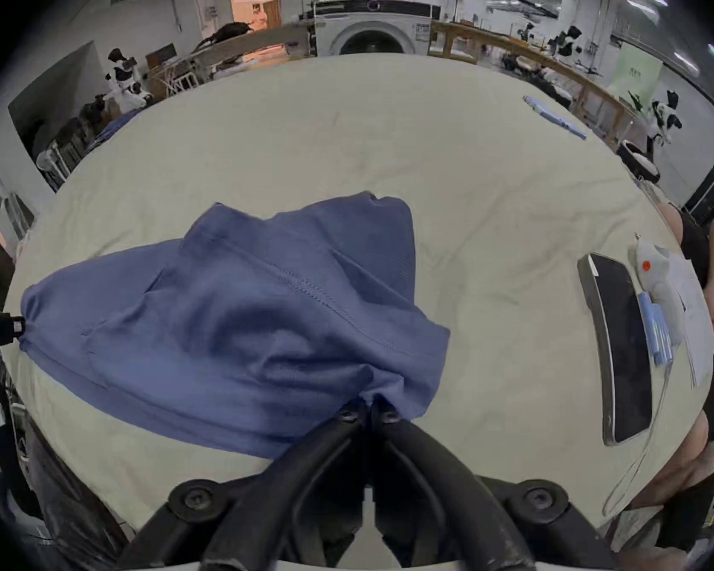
Depth estimate for the spot at (449, 424), please. Tell me briefly.
About 4.3 inches.
Q: distance between the spot at (545, 299) and the spot at (219, 145)? Tell me briefly.
My estimate is 15.2 inches.
Tell me if the spot at (296, 130) is farther away than the spot at (424, 277). Yes or no?
Yes
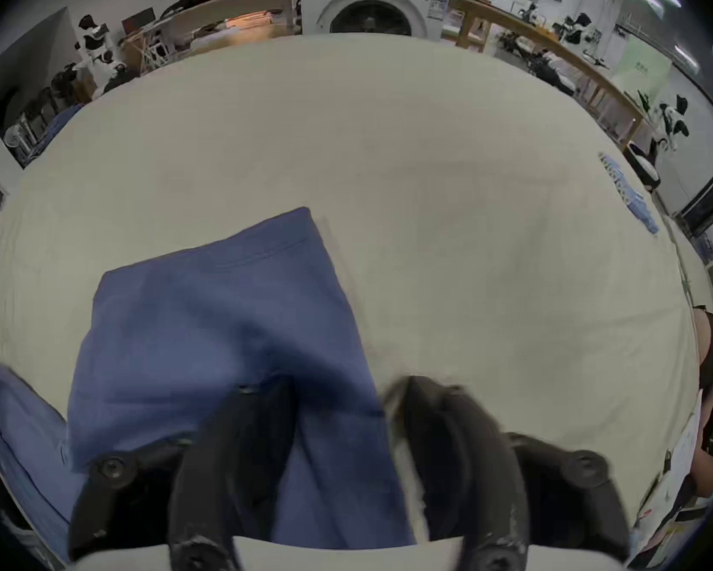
Depth estimate for the spot at (412, 129), please. Tell me briefly.
About 6.7 inches.
Q: distance between the spot at (412, 129) and the spot at (265, 130)? Tell me briefly.
My estimate is 4.7 inches.
Tell me if the spot at (506, 359) is farther away than the spot at (265, 130). Yes or no?
No
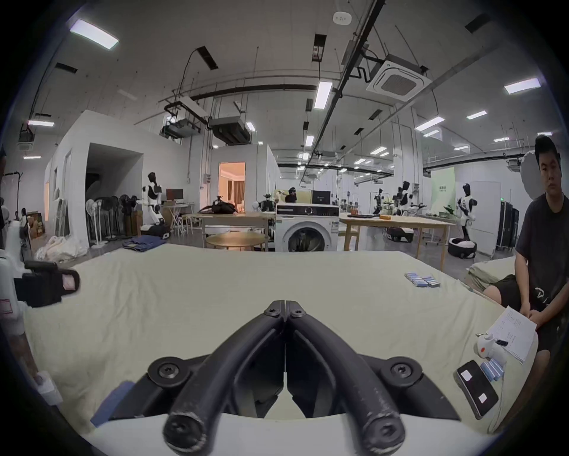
Depth estimate for the spot at (299, 218), please. Tell me briefly.
About 59.0 inches.
Q: distance between the spot at (299, 218) and the spot at (248, 210)? Tell me briefly.
My estimate is 207.5 inches.
Tell me if the spot at (280, 102) is farther away than the spot at (297, 88). Yes or no?
Yes
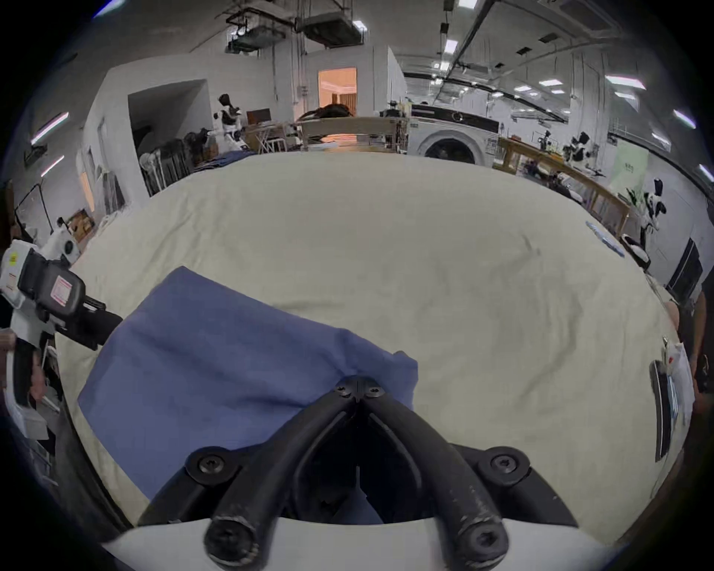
Depth estimate for the spot at (481, 199), please. Tell me briefly.
About 14.5 inches.
Q: distance between the spot at (481, 199) and the spot at (425, 114)? Tell me briefly.
My estimate is 42.4 inches.
Tell me if the spot at (449, 384) is farther away than the spot at (439, 170). Yes or no?
No
